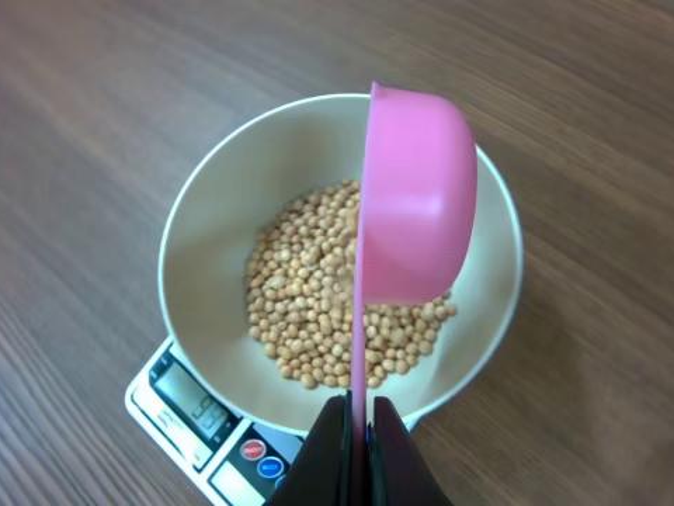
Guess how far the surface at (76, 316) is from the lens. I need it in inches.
13.1 inches.
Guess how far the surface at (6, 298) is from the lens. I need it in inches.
13.7 inches.
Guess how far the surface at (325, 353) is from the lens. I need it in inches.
9.5 inches.
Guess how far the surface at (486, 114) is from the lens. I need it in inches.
13.4 inches.
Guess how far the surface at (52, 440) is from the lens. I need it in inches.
12.0 inches.
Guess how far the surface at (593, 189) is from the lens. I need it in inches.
12.0 inches.
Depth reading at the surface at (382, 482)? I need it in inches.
2.4 inches.
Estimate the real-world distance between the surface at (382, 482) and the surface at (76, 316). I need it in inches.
13.1 inches.
